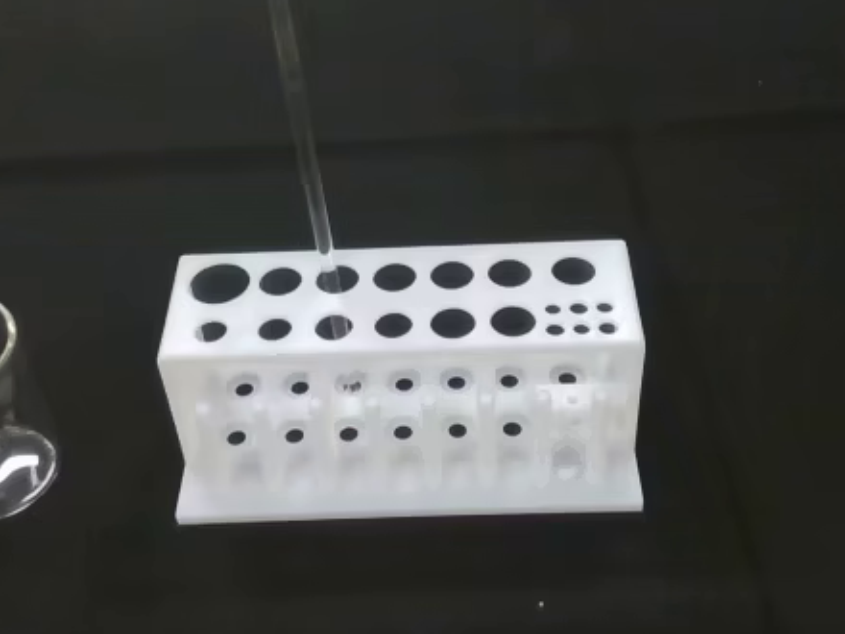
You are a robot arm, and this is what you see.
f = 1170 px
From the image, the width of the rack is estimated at 13.2 cm.
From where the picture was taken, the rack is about 56.3 cm away.
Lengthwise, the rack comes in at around 22.7 cm.
